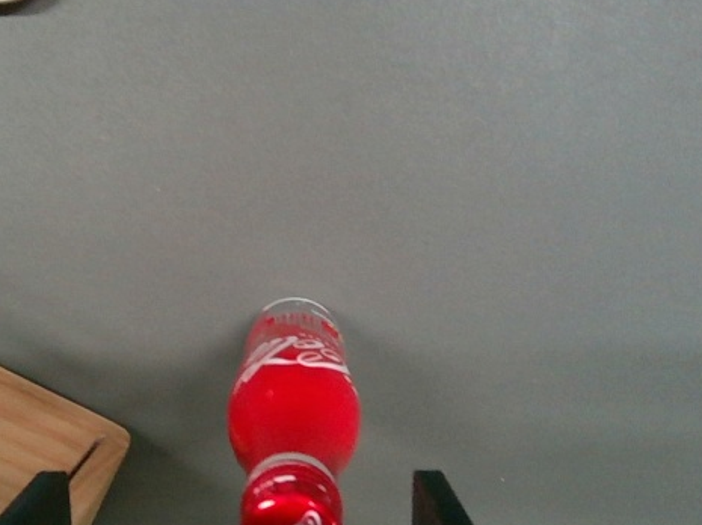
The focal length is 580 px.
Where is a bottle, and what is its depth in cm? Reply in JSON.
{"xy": [292, 411], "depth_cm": 20.6}
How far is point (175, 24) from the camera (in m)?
0.307
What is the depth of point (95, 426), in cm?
32.5
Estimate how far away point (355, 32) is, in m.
0.306
